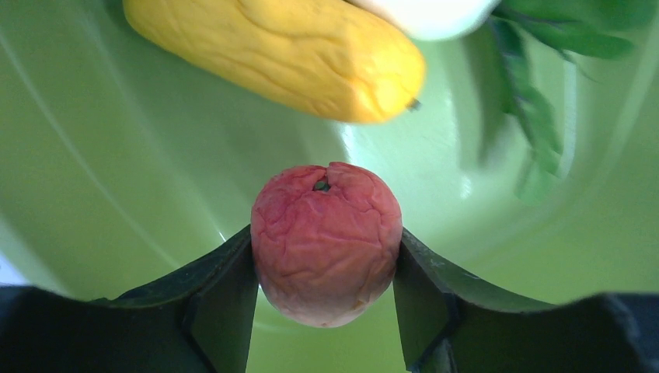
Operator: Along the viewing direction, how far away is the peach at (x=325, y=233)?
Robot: 0.105 m
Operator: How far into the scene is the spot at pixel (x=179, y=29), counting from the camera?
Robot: 0.122 m
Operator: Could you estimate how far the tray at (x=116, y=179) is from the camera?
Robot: 0.145 m
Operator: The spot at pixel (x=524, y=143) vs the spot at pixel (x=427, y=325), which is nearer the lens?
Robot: the spot at pixel (x=427, y=325)
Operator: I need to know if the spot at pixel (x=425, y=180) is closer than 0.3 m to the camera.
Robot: yes
